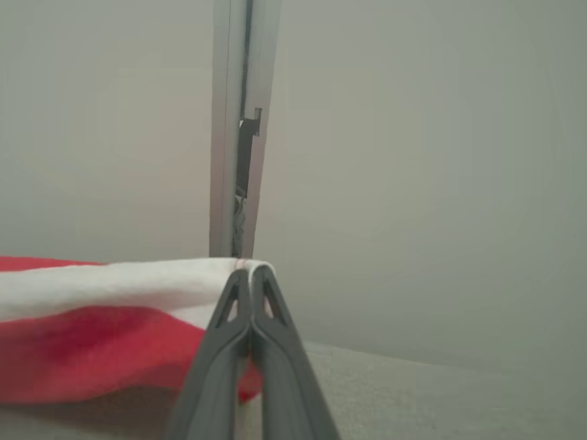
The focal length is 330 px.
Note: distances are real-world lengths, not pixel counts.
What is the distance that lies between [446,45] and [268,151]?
228mm

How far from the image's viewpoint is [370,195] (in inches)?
18.07

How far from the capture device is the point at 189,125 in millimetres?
437

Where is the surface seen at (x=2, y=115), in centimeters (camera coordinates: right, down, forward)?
(-43.5, -16.0, 44.2)

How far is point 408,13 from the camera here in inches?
15.09

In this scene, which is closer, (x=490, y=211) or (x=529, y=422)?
(x=529, y=422)

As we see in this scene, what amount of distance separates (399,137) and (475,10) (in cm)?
14.1

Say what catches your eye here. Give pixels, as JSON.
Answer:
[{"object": "garment", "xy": [20, 321]}]

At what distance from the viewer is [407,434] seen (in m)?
0.19

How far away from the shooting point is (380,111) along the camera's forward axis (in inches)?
16.57

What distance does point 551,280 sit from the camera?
479 mm

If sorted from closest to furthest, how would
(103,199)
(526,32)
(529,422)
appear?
1. (529,422)
2. (526,32)
3. (103,199)

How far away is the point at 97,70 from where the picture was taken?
1.366ft

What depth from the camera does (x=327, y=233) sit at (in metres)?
0.48

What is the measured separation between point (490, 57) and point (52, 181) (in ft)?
1.98

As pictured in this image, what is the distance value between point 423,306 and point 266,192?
11.40 inches

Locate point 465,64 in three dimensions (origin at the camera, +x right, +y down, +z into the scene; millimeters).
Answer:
(185, -169, 397)

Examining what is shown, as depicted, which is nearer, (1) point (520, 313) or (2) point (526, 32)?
(2) point (526, 32)
